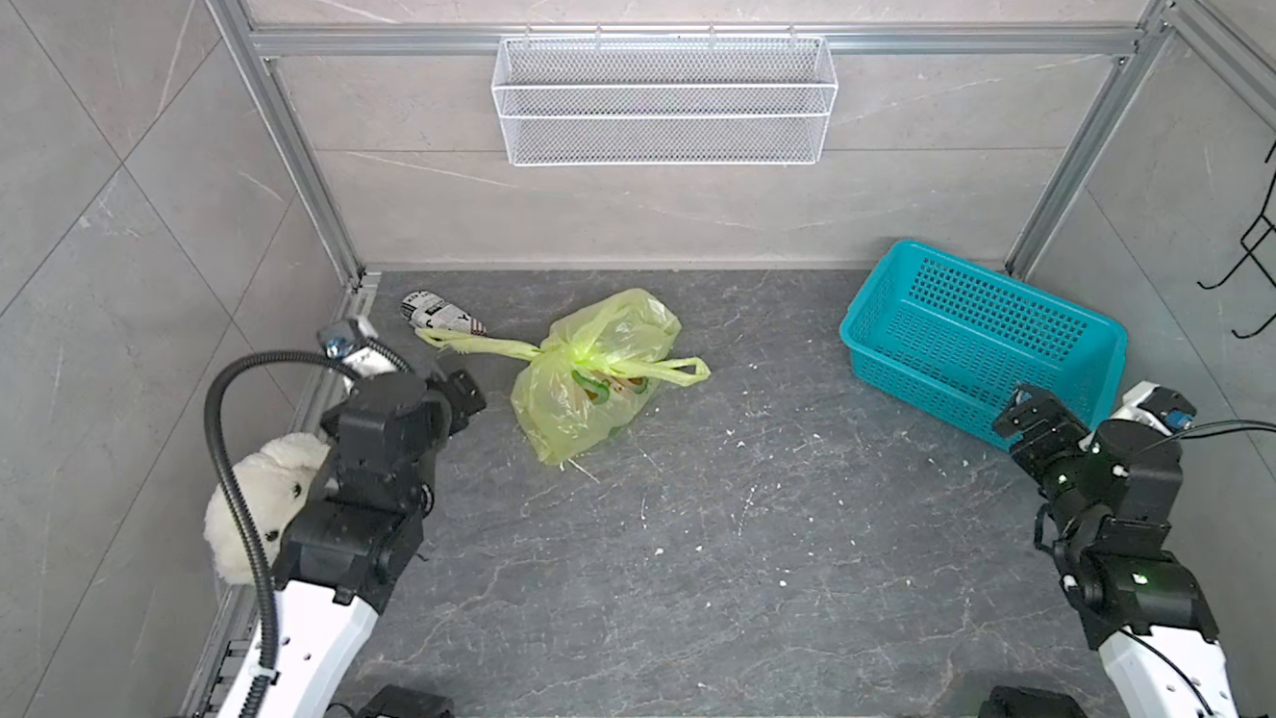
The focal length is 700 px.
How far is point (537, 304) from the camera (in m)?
1.191
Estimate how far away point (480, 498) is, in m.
0.962
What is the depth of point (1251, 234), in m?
0.792
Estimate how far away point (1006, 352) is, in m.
1.119
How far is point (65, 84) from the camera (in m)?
0.668
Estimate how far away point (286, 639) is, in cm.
45.7
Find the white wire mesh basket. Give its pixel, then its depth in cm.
(746, 108), 90.1 cm
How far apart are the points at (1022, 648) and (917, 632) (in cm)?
12.3
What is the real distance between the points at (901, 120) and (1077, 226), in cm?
37.3
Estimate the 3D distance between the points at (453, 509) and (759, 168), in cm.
68.4
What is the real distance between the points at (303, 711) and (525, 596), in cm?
44.8
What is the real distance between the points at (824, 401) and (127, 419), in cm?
88.2
